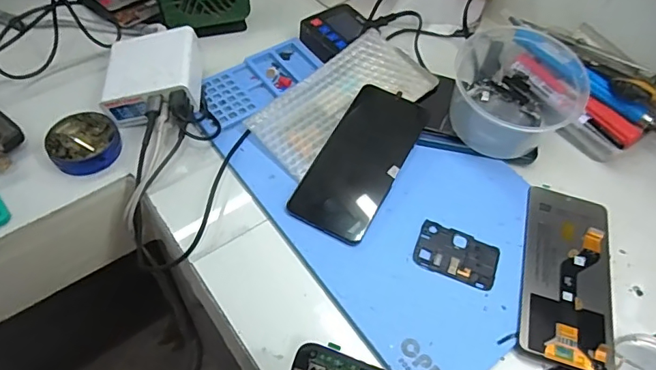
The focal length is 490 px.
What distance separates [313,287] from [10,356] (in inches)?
37.13

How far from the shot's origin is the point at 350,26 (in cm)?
55.2

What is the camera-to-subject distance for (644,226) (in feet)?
1.501

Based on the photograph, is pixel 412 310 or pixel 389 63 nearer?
pixel 412 310

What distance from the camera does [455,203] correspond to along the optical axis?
449 millimetres

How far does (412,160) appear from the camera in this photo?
0.468 metres

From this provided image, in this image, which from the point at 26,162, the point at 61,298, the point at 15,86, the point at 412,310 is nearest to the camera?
the point at 412,310

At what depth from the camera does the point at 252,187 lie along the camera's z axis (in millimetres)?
443

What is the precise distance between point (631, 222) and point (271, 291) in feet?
1.119

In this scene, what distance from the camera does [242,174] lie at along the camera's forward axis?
0.449 meters

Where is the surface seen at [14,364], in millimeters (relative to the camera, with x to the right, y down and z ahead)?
(-666, 380, 1036)

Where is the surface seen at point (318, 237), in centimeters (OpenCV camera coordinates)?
(-0.8, 4.5, 41.7)

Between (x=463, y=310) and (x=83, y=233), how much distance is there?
350 millimetres

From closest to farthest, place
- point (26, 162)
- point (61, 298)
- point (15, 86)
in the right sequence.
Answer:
point (26, 162) < point (15, 86) < point (61, 298)

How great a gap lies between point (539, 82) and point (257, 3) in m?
0.376

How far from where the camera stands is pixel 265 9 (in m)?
0.664

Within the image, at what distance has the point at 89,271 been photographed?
502mm

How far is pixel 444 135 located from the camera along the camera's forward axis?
1.612ft

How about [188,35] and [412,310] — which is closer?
[412,310]

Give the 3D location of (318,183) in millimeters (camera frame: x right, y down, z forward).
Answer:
(-9, -1, 435)

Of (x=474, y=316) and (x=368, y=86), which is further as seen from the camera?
(x=368, y=86)

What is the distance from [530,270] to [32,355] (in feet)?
3.494

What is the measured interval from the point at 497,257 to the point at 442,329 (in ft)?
0.281
